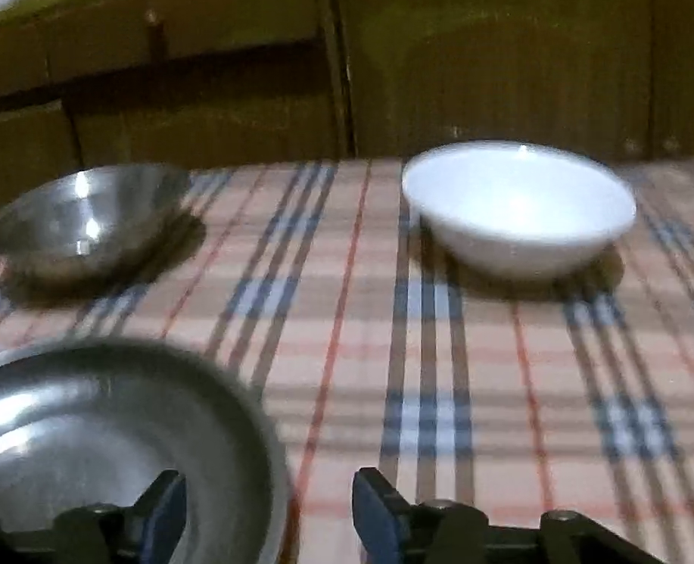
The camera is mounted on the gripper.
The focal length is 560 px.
what depth is the point at [676, 550] at
Reply in plain English.
Its depth is about 0.171 meters.
depth from camera for the point at [231, 101]
Reply in plain English.
It's roughly 0.682 meters from the lens.
Work out how far the point at [176, 138] is from the point at [676, 550]. Reply in plain English.
approx 0.711 meters
